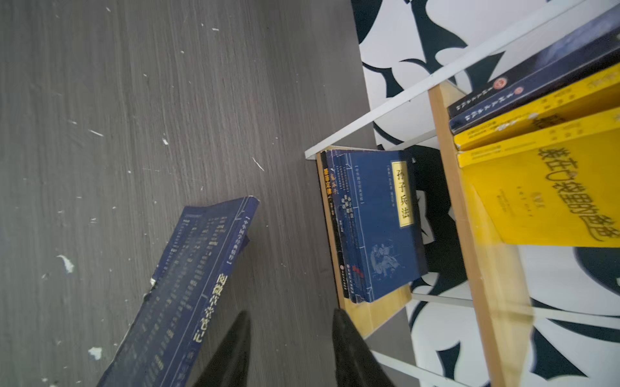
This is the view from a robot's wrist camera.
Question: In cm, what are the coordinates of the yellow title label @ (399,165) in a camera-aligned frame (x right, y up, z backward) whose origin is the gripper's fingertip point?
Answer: (15.7, 9.3, -23.4)

